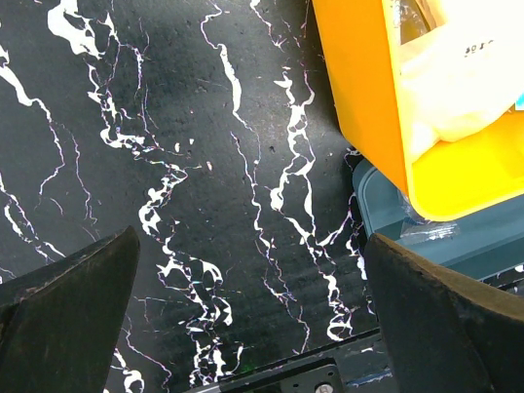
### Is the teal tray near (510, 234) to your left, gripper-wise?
No.

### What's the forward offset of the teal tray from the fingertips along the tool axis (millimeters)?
125

